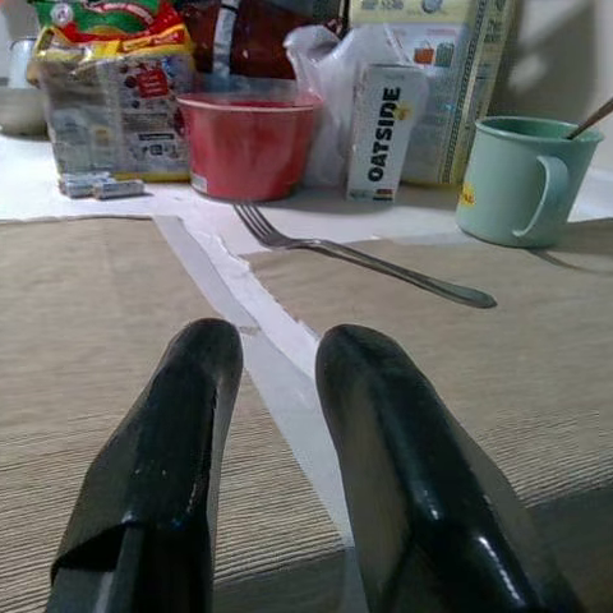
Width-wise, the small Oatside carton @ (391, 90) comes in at 5.1 cm.
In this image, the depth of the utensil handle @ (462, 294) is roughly 31.4 cm.
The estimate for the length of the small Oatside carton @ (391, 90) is 11.7 cm.
